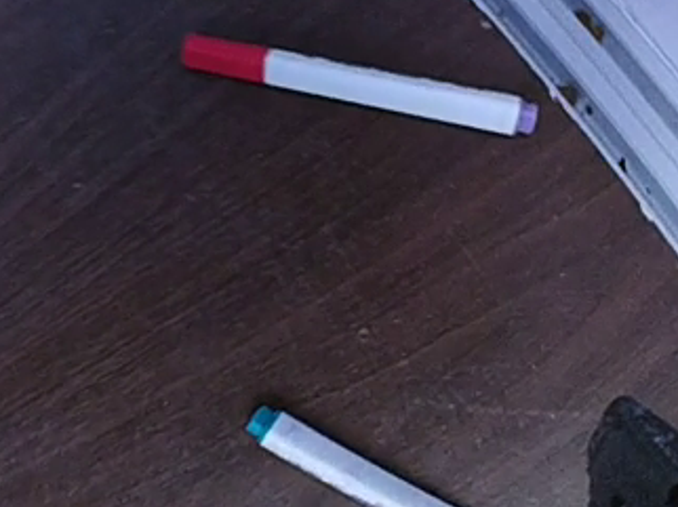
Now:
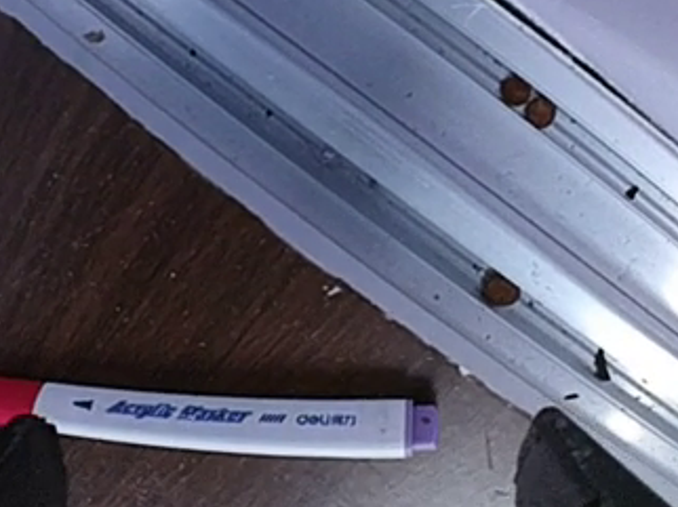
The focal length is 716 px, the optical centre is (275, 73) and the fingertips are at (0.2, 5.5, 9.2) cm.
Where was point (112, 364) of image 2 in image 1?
[330, 44]
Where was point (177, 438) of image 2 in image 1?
[362, 96]
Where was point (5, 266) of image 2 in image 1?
out of view
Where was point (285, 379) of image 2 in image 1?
[445, 71]
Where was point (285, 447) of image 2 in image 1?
[434, 113]
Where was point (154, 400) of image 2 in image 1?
[355, 71]
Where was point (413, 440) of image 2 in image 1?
[519, 124]
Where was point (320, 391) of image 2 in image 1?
[466, 80]
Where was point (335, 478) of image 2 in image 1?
[460, 152]
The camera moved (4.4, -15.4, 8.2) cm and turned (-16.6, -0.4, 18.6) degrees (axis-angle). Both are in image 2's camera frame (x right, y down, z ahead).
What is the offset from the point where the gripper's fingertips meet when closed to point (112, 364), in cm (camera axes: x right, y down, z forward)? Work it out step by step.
In image 1: (330, 44)
Lens distortion: significant, but it mostly cancels in the depth
Corrected for the turn = (330, 44) rotated by (16.6, 0.4, -18.6) degrees = (291, -187)
Disparity in y = -187 − 364 = -551 px
Pixels from centre = -187 − 73 = -260 px
Depth = (focal length × move down − pixels from centre × move ahead) / disparity = (716 × (-15.4) − (-260) × 8.2) / (-551) = (-11026.4 − (-2132)) / (-551) = -8894.4 / (-551) = 16.1 cm
Right of the camera ≈ -4.0 cm
Down from the camera ≈ 7.1 cm
From the fingertips = (right, down, depth) − fingertips = (-4.0, 7.1, 16.1) − (0.2, 5.5, 9.2) = (-4.2, 1.6, 6.9) cm
Would closing now pinch that exact spot? no
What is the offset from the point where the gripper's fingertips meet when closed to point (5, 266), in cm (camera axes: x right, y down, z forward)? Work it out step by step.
In image 1: out of view, so can't triangulate
Estimated depth ≈ 16.1 cm
Right of the camera ≈ -6.6 cm
Down from the camera ≈ 4.7 cm
From the fingertips = (right, down, depth) − fingertips = (-6.6, 4.7, 16.1) − (0.2, 5.5, 9.2) = (-6.8, -0.8, 6.9) cm
Would closing now pinch that exact spot? no
